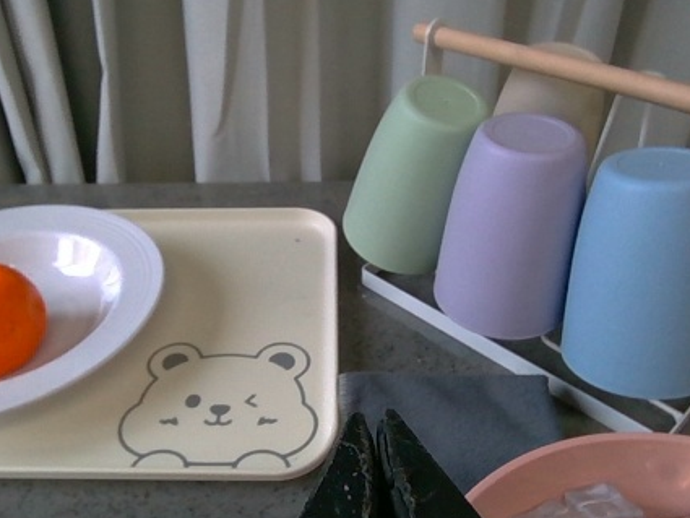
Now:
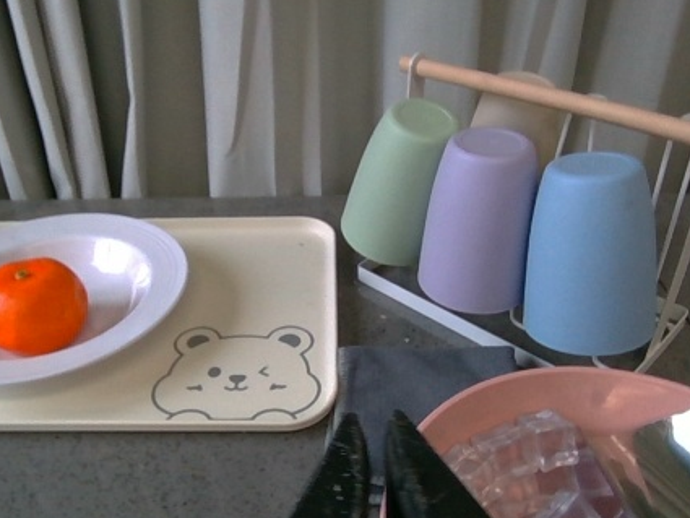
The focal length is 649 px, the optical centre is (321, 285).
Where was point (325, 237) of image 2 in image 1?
[325, 233]
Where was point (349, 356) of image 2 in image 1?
[352, 385]
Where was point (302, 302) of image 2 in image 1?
[298, 313]
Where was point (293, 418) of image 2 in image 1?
[284, 463]
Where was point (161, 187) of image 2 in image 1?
[141, 170]
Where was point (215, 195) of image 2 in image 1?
[201, 180]
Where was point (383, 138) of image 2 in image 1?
[395, 125]
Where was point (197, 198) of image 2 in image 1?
[181, 184]
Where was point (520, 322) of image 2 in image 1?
[555, 344]
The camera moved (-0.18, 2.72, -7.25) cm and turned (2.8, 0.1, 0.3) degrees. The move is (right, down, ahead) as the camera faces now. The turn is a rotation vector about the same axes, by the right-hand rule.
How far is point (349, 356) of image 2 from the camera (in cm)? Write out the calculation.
Match in image 1: (352, 385)
Lens distortion: small
Without the rotation = (352, 385) rotated by (-2.8, -0.1, -0.3) degrees = (352, 418)
Parallax in y = 418 − 356 = 62 px
Pixels from centre = 418 − 285 = 133 px
Depth = (focal length × move down − pixels from centre × move ahead) ÷ parallax = (649 × 2.72 − 133 × (-7.25)) ÷ 62 = (1765.28 − (-964.25)) ÷ 62 = 2729.53 ÷ 62 = 44.0 cm
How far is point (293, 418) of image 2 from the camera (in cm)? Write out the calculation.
Match in image 1: (284, 463)
Lens distortion: small
Without the rotation = (284, 463) rotated by (-2.8, -0.1, -0.3) degrees = (283, 498)
Parallax in y = 498 − 418 = 80 px
Pixels from centre = 498 − 285 = 213 px
Depth = (focal length × move down − pixels from centre × move ahead) ÷ parallax = (649 × 2.72 − 213 × (-7.25)) ÷ 80 = (1765.28 − (-1544.25)) ÷ 80 = 3309.53 ÷ 80 = 41.4 cm
